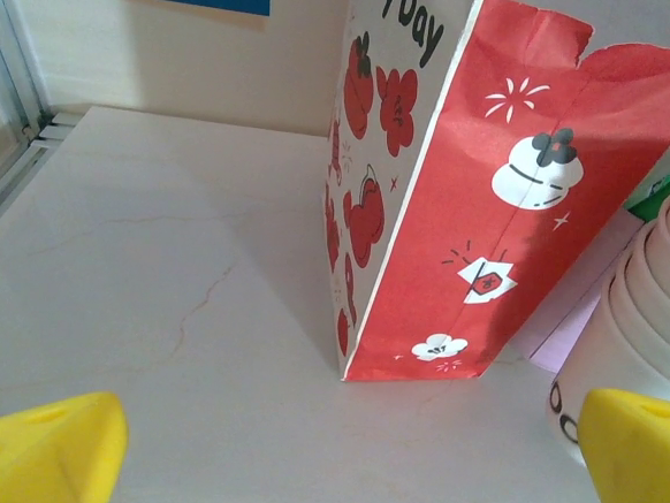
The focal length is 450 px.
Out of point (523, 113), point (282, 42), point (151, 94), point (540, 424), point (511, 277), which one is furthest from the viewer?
point (151, 94)

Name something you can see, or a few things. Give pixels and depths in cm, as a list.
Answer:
- table (147, 258): 38.4 cm

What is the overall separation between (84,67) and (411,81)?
45.9cm

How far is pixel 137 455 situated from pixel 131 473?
0.035ft

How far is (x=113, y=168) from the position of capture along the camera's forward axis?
0.46 meters

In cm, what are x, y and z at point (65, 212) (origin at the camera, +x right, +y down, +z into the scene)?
(-24.2, -3.5, 40.7)

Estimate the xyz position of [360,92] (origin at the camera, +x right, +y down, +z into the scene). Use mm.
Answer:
(15, -89, 251)

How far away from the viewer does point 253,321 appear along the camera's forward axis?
0.35 m

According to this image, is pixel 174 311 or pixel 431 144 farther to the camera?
pixel 174 311

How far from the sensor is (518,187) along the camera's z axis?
201 millimetres

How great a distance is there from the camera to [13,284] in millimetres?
348

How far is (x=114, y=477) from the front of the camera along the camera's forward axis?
0.306 feet

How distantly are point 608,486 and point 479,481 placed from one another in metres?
0.24

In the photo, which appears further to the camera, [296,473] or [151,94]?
[151,94]

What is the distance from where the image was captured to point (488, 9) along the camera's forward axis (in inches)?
5.72

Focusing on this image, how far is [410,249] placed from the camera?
0.747 ft

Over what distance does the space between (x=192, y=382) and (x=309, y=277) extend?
0.422 ft

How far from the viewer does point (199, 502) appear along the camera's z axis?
26.5 centimetres
